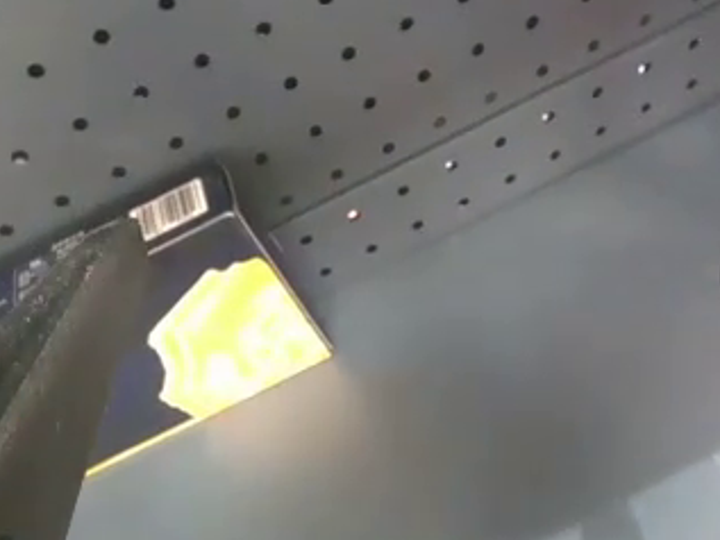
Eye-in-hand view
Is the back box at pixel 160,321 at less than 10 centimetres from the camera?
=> No.
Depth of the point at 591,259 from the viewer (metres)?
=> 0.331 metres.
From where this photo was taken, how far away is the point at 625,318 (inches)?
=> 12.1 inches.
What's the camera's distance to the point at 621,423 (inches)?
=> 11.1 inches.
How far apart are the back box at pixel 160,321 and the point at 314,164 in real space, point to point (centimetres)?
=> 9.0 centimetres.
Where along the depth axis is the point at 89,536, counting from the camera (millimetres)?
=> 317 millimetres.
